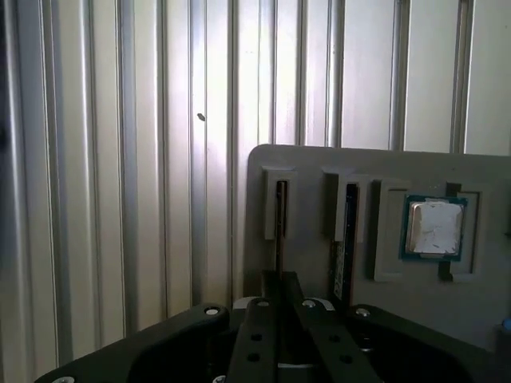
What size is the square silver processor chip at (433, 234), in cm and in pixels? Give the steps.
Real size ≈ 3.2 cm
Edge pixels: (432, 255), (437, 199)
Size in pixels = sqrt((437 - 432)^2 + (255 - 199)^2) = 56 px
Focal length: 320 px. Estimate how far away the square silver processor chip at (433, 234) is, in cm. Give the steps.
Distance from the camera = focal length * real size / size in pixels = 320 * 3.2 / 56 = 18.3 cm
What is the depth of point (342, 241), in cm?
17.4
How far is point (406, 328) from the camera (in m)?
0.10
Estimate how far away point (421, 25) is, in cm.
18.3
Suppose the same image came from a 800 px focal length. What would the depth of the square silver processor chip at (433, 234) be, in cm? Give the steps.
Distance from the camera = focal length * real size / size in pixels = 800 * 3.2 / 56 = 45.7 cm
